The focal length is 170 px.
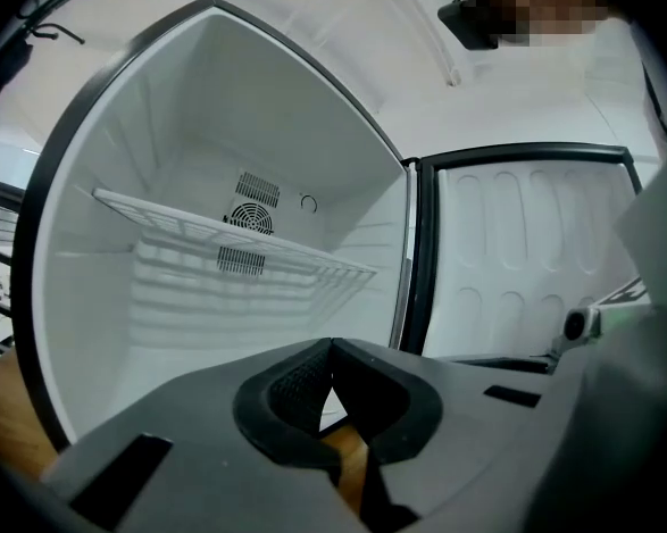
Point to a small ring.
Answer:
(307, 205)

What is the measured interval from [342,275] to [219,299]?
264 millimetres

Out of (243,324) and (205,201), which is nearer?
(205,201)

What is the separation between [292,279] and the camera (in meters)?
0.423

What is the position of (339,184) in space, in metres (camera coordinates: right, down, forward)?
(0.015, -0.205, 0.402)

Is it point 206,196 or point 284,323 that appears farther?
point 284,323

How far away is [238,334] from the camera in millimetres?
332

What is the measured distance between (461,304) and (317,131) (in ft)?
1.318

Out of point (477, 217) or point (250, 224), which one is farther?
point (250, 224)

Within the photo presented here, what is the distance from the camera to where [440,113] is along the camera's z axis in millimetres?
1720

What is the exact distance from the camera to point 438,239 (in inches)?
11.68

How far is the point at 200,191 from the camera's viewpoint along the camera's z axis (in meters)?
0.268

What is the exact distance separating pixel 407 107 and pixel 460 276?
3.422 metres

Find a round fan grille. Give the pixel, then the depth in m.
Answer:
[251, 216], 0.344 m

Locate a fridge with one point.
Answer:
[169, 116]

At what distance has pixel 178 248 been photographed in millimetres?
251

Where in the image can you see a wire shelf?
(227,230)

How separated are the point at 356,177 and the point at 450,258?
0.893 ft

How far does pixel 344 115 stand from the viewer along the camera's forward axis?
22.9 centimetres

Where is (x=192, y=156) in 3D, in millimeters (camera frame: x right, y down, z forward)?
(-281, -217, 244)

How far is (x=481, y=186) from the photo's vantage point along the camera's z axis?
0.824 ft
